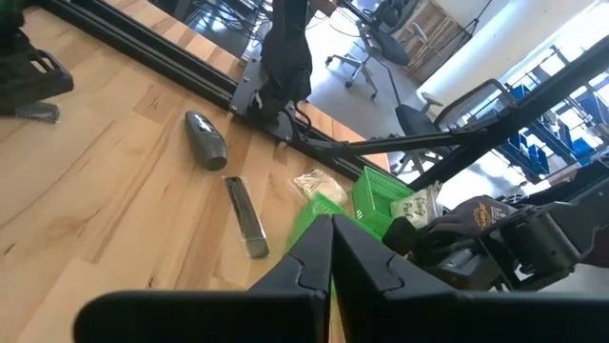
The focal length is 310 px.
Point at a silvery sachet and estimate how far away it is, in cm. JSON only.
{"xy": [245, 216], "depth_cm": 43.0}
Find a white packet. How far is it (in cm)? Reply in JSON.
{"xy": [313, 184], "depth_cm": 55.2}
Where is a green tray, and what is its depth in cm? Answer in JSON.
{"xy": [381, 195], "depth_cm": 64.2}
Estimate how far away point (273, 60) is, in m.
0.47
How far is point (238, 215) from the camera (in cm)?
42.6
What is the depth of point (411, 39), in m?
4.28
